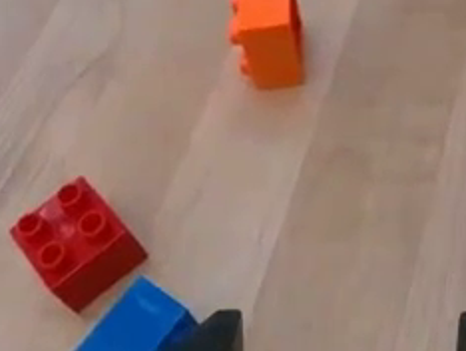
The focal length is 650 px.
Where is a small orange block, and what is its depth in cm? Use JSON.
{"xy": [265, 30], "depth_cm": 23.0}
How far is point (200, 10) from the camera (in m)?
0.283
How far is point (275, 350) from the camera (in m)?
0.200
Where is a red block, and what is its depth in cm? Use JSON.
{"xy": [78, 244], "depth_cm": 21.0}
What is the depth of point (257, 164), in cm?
23.6
